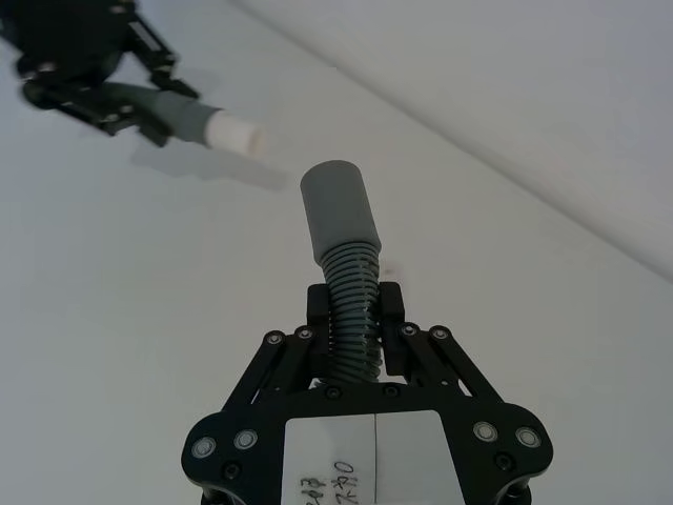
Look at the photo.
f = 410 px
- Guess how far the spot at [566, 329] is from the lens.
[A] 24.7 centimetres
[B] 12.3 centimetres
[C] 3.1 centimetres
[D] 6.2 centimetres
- A
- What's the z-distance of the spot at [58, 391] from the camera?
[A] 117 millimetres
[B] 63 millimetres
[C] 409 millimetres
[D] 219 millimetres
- D
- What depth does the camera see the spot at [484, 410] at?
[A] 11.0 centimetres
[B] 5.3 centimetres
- A
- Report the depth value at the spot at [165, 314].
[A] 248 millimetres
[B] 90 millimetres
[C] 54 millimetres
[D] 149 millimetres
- A
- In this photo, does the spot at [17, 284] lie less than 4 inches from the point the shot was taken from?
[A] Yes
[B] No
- B
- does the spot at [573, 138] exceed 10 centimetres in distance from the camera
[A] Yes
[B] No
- A
